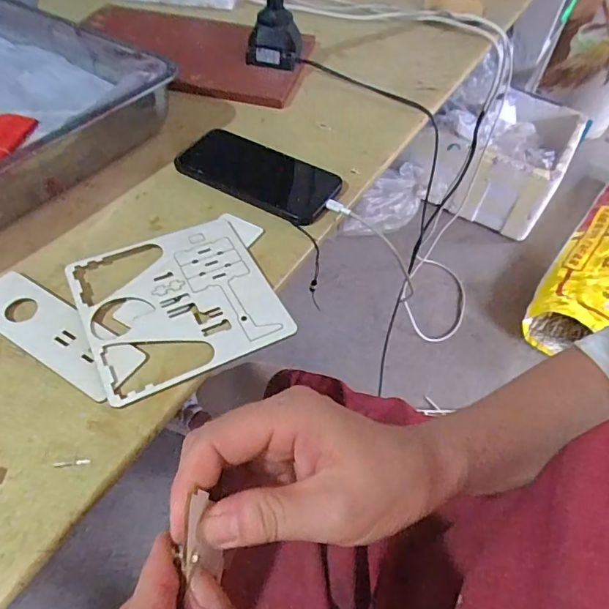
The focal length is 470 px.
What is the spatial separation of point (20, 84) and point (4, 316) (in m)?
0.350

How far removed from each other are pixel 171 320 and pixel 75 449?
109 millimetres

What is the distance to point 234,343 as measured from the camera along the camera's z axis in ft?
1.144

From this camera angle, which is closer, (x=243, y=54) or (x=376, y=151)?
(x=376, y=151)

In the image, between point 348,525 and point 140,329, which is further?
point 140,329

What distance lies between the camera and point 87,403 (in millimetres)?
317

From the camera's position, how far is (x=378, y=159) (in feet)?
1.718

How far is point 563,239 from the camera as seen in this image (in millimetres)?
1581

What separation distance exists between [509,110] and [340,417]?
1.709 metres

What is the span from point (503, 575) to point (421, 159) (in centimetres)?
129.7

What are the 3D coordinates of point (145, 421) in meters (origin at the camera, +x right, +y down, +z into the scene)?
(-0.106, 0.078, 0.312)

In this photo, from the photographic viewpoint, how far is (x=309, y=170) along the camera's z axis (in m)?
0.487

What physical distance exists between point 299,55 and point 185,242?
36.6 cm

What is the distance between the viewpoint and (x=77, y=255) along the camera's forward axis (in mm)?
405

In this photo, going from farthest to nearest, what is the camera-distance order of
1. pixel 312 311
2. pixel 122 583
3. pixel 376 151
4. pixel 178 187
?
pixel 312 311, pixel 122 583, pixel 376 151, pixel 178 187

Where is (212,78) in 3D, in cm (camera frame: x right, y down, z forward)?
(-12.0, -29.5, 61.5)

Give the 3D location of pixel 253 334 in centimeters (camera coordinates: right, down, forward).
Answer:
(-3.8, 2.2, 35.6)

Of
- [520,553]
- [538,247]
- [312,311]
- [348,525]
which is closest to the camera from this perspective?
[348,525]

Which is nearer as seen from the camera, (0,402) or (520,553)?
(520,553)

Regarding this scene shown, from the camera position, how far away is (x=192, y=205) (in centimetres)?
45.6

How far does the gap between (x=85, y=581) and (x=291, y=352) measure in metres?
0.640

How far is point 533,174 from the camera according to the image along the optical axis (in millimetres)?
1419

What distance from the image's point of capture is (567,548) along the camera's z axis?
210 millimetres
